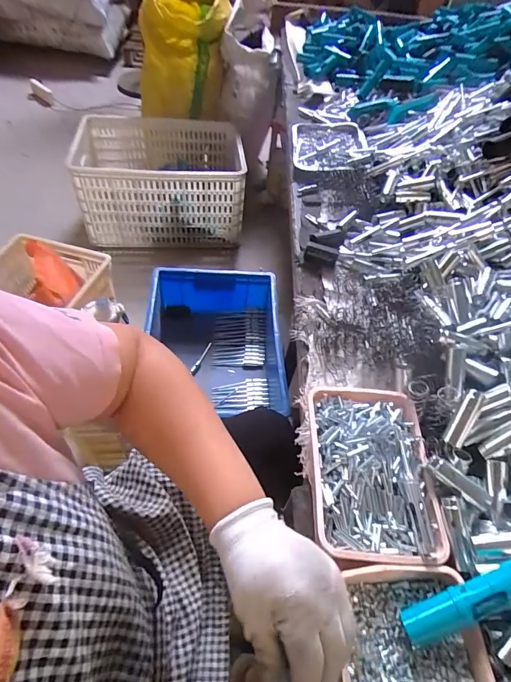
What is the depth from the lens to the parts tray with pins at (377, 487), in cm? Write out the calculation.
Edges: (375, 389), (375, 564)
Physical size across the view ≈ 20.9 cm
Size in pixels = 564 - 389 = 175 px
Focal length ≈ 380 px
Depth = focal length · physical size / size in pixels = 380 · 20.9 / 175 = 45.4 cm
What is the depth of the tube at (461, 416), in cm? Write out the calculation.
Edges: (480, 392), (450, 447)
Physical size across the view ≈ 7.4 cm
Size in pixels = √((480 - 450)² + (447 - 392)²) = 63 px
Depth = focal length · physical size / size in pixels = 380 · 7.4 / 63 = 44.6 cm
